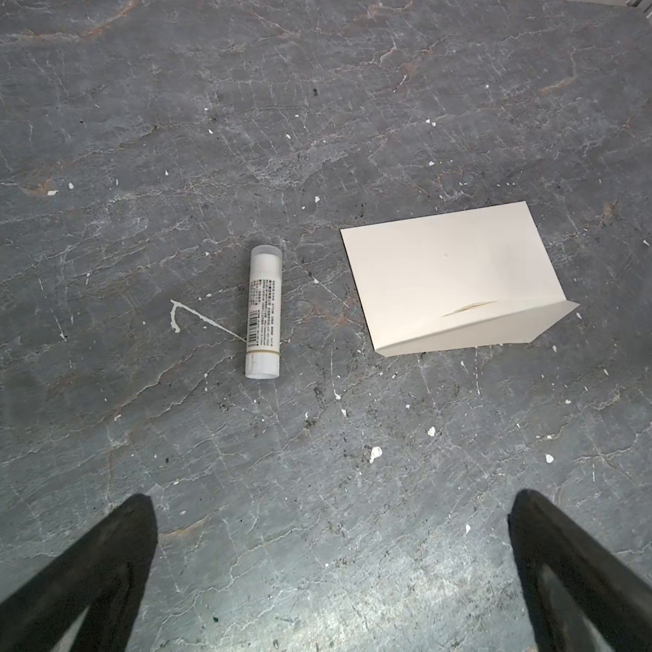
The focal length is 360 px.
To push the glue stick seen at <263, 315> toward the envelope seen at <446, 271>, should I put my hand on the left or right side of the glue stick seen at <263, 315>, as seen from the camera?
left
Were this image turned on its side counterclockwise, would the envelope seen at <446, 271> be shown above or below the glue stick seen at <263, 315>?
above
